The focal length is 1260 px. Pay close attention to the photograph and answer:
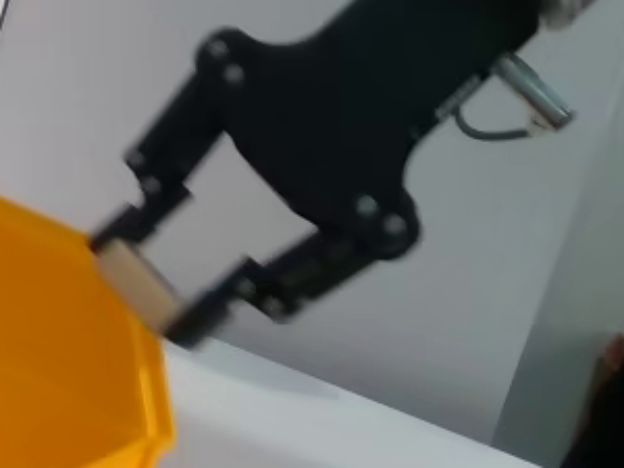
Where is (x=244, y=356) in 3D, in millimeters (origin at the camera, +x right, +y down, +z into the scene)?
(-43, 77, 805)

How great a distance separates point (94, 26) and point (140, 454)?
1.417 feet

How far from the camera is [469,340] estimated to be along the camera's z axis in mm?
829

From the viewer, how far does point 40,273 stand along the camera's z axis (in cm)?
50.3

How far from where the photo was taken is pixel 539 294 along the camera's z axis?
0.82 m

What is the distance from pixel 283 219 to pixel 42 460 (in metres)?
0.36

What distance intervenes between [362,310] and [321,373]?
51mm

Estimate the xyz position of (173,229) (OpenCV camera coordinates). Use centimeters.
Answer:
(-9.3, -0.3, 85.0)

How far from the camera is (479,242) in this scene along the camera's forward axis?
818mm

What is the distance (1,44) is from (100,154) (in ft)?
0.33

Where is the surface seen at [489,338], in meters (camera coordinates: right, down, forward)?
(0.116, 0.068, 0.828)

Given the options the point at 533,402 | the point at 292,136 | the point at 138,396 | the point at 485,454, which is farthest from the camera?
the point at 533,402

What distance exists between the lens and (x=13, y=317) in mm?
506

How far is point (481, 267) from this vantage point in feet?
2.69

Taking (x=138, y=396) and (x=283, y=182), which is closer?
(x=283, y=182)

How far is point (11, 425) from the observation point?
19.80 inches

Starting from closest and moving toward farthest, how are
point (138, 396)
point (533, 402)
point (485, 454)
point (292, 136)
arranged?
point (292, 136) < point (138, 396) < point (485, 454) < point (533, 402)

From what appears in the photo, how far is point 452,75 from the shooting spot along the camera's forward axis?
38.3 cm

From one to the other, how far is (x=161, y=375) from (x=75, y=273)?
5.2 centimetres

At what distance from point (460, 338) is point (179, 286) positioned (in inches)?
7.49

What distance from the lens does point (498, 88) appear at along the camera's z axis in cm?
80.0

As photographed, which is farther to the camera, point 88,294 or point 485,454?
point 485,454

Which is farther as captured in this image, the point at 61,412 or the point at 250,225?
the point at 250,225
